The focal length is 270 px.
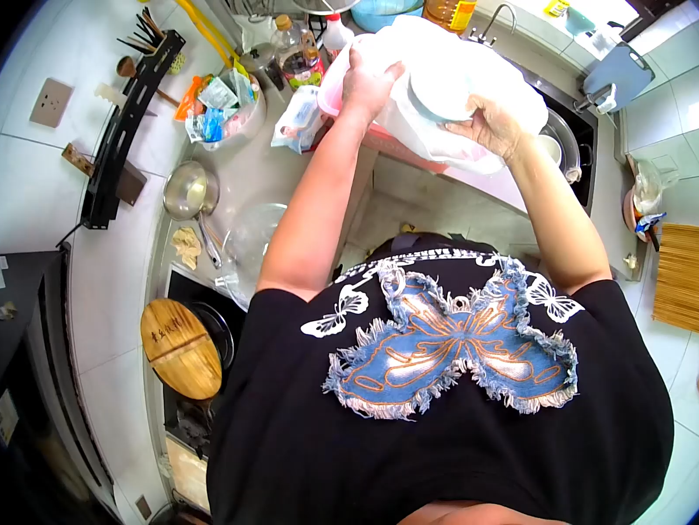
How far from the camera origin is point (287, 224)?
0.31m

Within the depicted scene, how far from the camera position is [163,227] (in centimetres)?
71.3

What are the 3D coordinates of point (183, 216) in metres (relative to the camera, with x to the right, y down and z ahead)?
(-0.460, -0.123, 0.629)

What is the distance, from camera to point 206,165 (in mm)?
702

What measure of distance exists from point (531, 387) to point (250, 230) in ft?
2.15

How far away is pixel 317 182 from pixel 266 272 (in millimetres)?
125

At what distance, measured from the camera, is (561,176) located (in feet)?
0.85

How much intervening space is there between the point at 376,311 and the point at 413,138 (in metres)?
0.26

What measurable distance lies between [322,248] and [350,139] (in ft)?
0.45

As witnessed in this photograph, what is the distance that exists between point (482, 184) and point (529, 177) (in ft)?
1.26

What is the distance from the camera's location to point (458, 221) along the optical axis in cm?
137.2

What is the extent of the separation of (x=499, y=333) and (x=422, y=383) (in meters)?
0.07

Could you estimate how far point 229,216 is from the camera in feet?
2.24

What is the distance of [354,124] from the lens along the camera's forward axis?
0.959 feet

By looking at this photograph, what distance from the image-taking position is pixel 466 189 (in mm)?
1379

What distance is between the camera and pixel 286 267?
317 mm

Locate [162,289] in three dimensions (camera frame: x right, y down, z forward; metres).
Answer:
(-0.653, 0.095, 0.764)

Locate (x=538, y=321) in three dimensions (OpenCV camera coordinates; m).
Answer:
(0.144, 0.046, 0.164)
